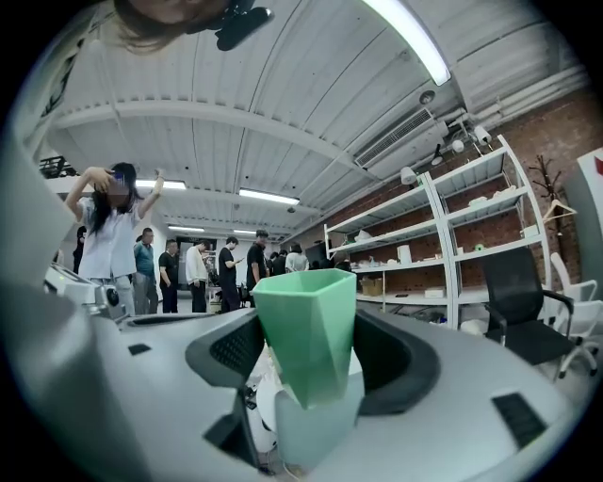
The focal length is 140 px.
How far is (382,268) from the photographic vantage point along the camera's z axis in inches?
73.05

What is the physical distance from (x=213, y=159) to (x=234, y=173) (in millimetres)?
523

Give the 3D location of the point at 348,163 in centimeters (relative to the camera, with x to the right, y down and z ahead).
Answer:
(76.2, -134.2, 224.4)

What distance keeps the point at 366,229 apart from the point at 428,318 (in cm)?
200.5

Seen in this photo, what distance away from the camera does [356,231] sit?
3.155 m

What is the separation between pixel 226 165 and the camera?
7.696 ft

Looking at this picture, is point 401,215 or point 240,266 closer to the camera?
point 401,215

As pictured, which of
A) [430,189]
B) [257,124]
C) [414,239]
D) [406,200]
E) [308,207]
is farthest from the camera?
[308,207]

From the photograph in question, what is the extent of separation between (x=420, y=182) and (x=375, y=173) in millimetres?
1015

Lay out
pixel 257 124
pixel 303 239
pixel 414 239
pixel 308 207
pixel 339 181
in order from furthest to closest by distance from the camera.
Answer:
1. pixel 303 239
2. pixel 308 207
3. pixel 339 181
4. pixel 414 239
5. pixel 257 124

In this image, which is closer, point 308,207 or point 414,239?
point 414,239

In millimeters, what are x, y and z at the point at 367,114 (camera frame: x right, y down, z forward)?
(881, -1748, 1487)

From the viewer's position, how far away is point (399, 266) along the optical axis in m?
1.648

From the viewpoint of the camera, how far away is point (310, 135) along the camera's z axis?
6.120ft

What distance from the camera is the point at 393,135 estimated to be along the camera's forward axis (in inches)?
61.06

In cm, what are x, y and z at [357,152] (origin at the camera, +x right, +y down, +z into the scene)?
(94.8, -157.5, 221.1)

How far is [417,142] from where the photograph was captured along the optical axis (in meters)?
1.491

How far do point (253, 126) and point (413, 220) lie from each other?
2780 millimetres

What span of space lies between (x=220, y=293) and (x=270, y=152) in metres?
4.524

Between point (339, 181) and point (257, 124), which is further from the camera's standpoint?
point (339, 181)

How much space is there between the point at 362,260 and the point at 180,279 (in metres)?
7.850

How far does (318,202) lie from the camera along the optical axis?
410.2 cm

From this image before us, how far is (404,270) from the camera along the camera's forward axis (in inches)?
83.42
